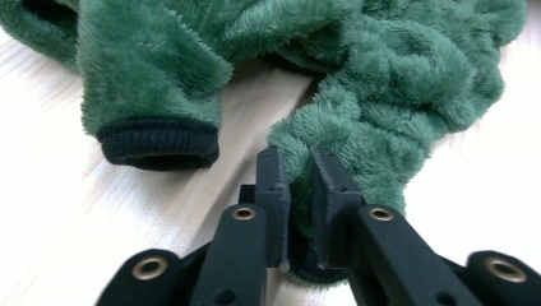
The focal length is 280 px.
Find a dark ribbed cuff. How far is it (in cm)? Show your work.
Pixel: (156, 139)
Edges: (101, 144), (217, 144)
Span in the image = 217 - 101 = 116 px
Real span ≈ 3.9 cm
Distance from the camera = focal length · real span / span in the image = 280 · 3.9 / 116 = 9.4 cm
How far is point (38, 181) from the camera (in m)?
0.111
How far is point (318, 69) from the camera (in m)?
0.145
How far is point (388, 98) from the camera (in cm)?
11.0
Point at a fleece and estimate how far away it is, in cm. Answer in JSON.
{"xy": [383, 96], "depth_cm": 11.0}
